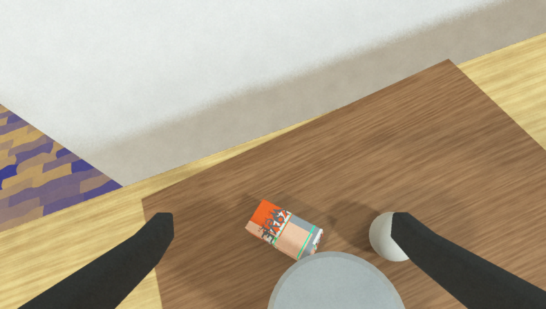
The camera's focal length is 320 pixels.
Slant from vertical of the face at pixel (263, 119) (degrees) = 0
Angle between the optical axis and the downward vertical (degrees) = 31
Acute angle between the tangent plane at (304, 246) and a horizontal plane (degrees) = 0
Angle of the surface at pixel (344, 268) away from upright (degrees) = 90
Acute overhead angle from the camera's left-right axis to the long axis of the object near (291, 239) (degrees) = 31
